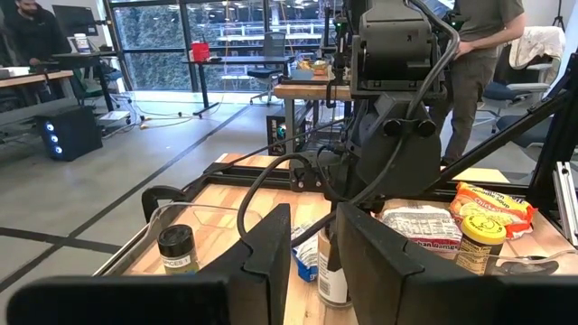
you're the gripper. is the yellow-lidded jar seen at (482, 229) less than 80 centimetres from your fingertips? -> yes
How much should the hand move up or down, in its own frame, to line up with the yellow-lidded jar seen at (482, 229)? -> down by 14.8 centimetres
